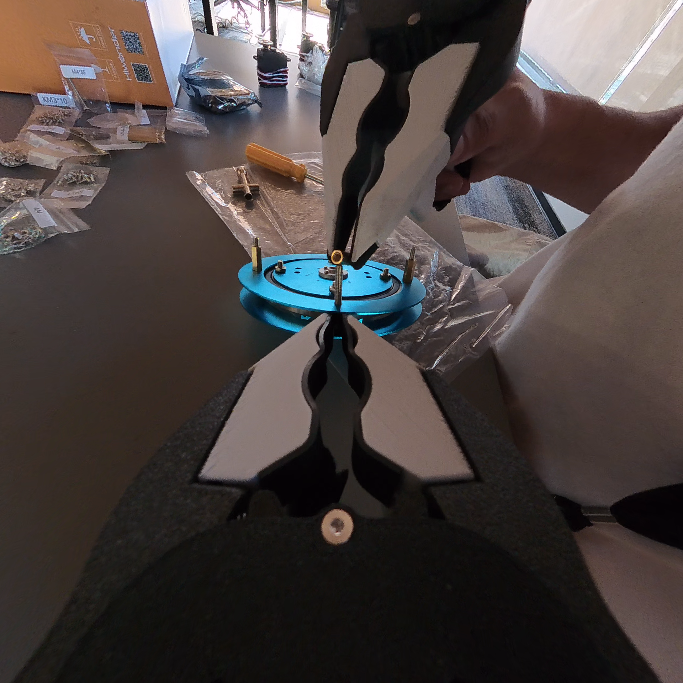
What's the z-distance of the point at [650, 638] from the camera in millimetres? Maybe 140 millimeters.
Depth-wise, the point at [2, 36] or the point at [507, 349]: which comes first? The point at [507, 349].
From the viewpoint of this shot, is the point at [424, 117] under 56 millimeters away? No.
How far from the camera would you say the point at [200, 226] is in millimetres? 252 millimeters, roughly.
